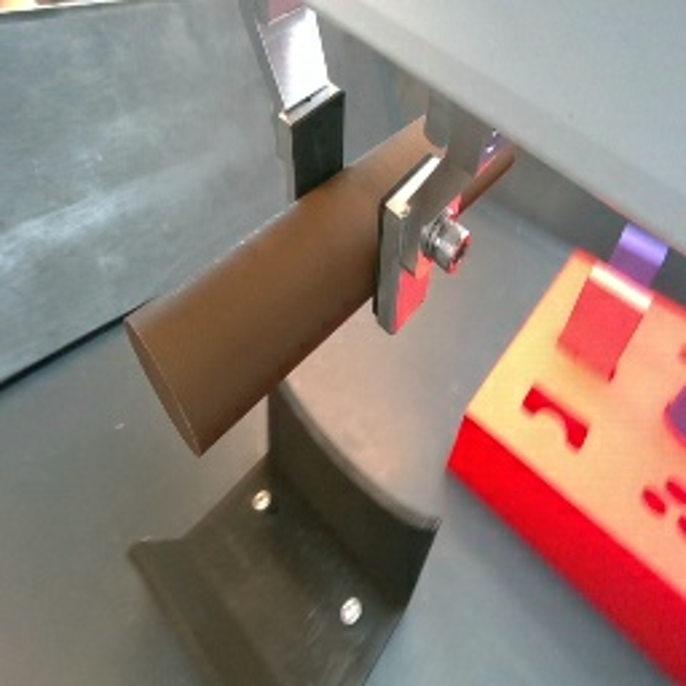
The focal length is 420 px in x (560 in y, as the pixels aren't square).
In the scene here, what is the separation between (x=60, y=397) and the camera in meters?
0.312

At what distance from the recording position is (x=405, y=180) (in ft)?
0.388

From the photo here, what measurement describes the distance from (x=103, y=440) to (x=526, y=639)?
0.970 feet

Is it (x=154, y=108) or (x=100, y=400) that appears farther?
(x=154, y=108)

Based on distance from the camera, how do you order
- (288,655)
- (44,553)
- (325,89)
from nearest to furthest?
1. (325,89)
2. (288,655)
3. (44,553)

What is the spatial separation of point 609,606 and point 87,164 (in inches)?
18.24

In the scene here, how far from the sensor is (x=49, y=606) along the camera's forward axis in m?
0.232

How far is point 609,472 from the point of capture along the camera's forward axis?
0.859 feet

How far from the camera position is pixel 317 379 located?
0.351 metres

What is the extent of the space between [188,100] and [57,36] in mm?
112

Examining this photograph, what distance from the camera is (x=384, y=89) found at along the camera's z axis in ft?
1.976

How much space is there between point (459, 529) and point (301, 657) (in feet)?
0.408

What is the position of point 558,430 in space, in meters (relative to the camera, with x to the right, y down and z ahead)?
(0.150, 0.044, 0.278)

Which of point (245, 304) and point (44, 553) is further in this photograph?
point (44, 553)

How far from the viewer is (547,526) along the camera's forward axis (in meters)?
0.267

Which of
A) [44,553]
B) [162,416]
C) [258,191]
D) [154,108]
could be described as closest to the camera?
[44,553]

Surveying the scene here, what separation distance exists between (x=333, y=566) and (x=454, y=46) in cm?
23.3

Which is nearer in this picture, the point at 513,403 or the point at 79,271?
the point at 513,403

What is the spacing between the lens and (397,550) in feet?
0.749

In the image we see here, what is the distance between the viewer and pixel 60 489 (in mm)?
271

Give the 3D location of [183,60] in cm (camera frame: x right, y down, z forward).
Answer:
(-15.5, -21.6, 42.4)

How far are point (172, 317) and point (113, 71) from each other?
369mm

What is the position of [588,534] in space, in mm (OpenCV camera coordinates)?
(152, 87, 249)
